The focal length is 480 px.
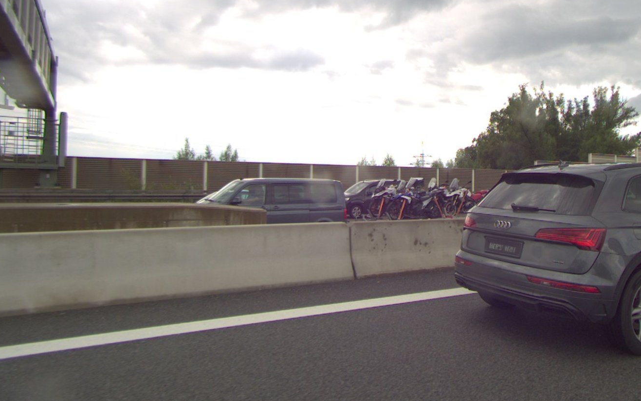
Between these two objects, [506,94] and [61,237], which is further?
[506,94]

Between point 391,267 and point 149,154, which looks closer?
point 391,267

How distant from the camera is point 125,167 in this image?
33575 mm

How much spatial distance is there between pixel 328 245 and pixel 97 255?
3656mm

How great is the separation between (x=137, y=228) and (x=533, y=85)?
7325 cm

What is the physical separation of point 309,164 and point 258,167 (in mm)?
4054

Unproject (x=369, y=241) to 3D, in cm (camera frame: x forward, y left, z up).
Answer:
(291, -31, -24)

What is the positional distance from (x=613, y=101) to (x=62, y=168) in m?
75.5

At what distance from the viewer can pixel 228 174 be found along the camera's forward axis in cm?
3612

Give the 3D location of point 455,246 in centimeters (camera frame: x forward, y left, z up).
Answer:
(308, -89, -29)

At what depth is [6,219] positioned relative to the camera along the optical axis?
6739mm

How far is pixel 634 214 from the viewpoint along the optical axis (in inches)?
155

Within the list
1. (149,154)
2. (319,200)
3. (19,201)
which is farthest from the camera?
(149,154)

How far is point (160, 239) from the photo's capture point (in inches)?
238

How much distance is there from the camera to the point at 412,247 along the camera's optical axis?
2.96 m

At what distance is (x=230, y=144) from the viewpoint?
53.2 m

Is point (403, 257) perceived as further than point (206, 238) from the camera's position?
No

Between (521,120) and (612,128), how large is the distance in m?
19.5

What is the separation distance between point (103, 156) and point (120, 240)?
29.8 meters

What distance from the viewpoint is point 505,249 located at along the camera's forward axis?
3.16m

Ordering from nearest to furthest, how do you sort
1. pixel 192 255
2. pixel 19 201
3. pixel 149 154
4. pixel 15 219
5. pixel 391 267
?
pixel 391 267, pixel 192 255, pixel 15 219, pixel 19 201, pixel 149 154

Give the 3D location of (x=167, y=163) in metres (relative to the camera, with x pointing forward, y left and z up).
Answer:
(34.60, 10.48, 2.50)

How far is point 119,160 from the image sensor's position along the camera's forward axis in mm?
33388
